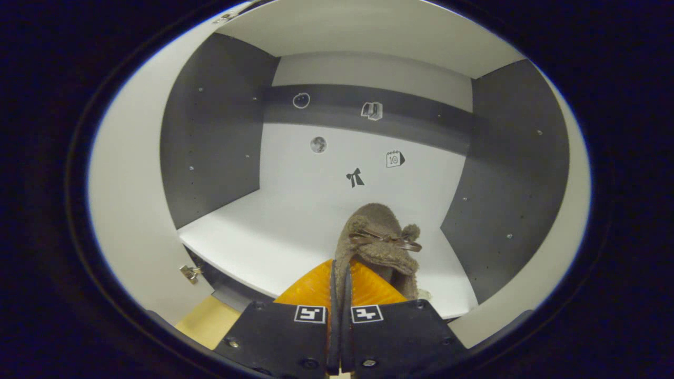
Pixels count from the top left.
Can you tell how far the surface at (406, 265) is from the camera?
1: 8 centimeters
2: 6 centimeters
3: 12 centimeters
3
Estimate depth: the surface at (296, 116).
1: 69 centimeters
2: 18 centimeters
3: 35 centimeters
3
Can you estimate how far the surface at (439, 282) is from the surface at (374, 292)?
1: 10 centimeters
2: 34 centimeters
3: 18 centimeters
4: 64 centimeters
3
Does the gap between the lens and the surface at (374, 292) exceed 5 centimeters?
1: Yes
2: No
1
